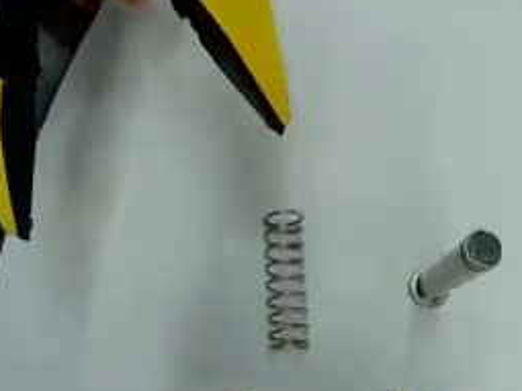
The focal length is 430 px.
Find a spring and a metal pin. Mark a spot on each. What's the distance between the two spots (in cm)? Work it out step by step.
Spring: pixel (285, 258), depth ≈ 17.0 cm
Metal pin: pixel (477, 254), depth ≈ 11.0 cm
Offset across the image ≈ 5.5 cm
Depth offset = 17.0 - 11.0 = 6.0 cm
Total distance = sqrt(offset across the image^2 + depth offset^2) = sqrt(5.5^2 + 6.0^2) = 8.1 cm
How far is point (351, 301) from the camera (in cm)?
16.5
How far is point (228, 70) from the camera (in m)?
0.134
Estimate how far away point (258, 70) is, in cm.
12.3
